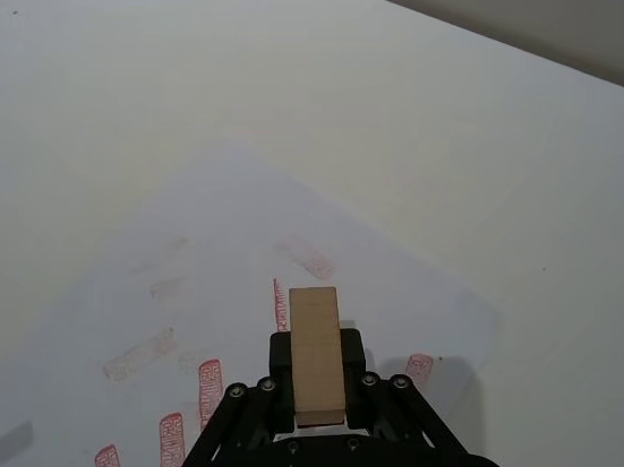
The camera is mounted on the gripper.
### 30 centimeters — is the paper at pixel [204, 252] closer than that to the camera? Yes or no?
Yes

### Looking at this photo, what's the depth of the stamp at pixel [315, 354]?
15.3 centimeters

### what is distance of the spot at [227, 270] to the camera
25.2 centimeters

